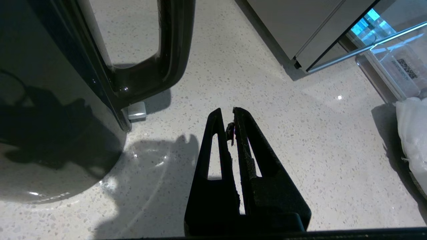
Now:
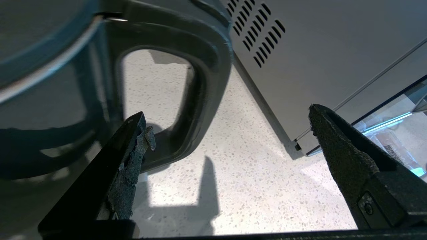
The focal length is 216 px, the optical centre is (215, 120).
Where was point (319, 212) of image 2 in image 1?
[321, 129]
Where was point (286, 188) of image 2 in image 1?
[286, 108]
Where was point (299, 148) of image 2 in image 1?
[298, 66]
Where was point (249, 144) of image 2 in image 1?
[245, 68]
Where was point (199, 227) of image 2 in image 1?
[198, 148]
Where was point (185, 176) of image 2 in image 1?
[180, 102]
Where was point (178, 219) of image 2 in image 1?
[177, 141]
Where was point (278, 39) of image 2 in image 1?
out of view
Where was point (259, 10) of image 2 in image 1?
out of view
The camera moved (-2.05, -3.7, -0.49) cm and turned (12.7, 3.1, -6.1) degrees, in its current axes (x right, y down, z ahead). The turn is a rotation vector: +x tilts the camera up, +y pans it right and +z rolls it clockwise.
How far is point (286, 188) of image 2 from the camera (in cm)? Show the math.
Same point in image 1: (286, 108)
Lens distortion: small
Without the rotation = (286, 108) rotated by (-12.7, -3.1, 6.1) degrees = (273, 163)
Shift in y = 163 - 188 = -25 px
Pixels from centre = 163 - 120 = 43 px
Depth = (focal length * move down - pixels from centre * move ahead) / shift = (216 * (-3.7) - 43 * (-0.49)) / (-25) = (-799.2 - (-21.07)) / (-25) = -778.13 / (-25) = 31.1 cm
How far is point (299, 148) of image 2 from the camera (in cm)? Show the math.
Same point in image 1: (298, 66)
Lens distortion: small
Without the rotation = (298, 66) rotated by (-12.7, -3.1, 6.1) degrees = (285, 123)
Shift in y = 123 - 148 = -25 px
Pixels from centre = 123 - 120 = 3 px
Depth = (focal length * move down - pixels from centre * move ahead) / shift = (216 * (-3.7) - 3 * (-0.49)) / (-25) = (-799.2 - (-1.47)) / (-25) = -797.73 / (-25) = 31.9 cm
